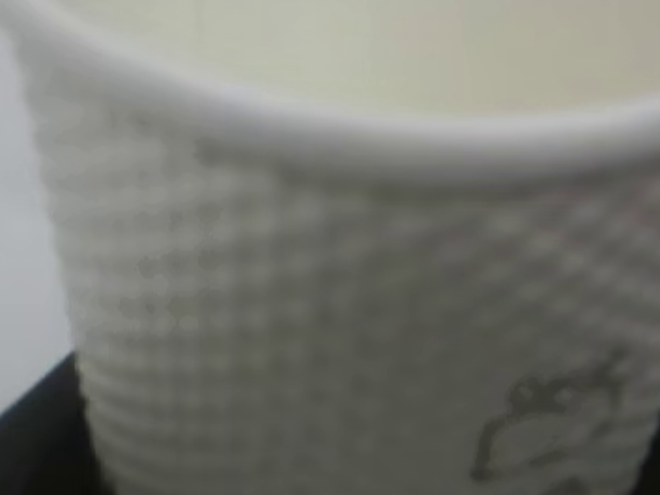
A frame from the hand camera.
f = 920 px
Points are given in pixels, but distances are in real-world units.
> distance point (617, 197) and point (563, 75)
A rough figure will do.
6cm
> From this vantage point, how far off is point (563, 75)? A rough figure will do.
11cm
> what is distance of point (617, 197) to the camera
A rough figure will do.
6cm
> Compute the depth of point (367, 374) in camera coordinates. A rough figure will do.
7cm
> Which one is closer to the lens, point (144, 365) or point (229, 45), in this image?
Point (144, 365)
> depth of point (563, 58)
A rough figure will do.
11cm
> What is the depth value of point (322, 359)? A rough figure will do.
7cm
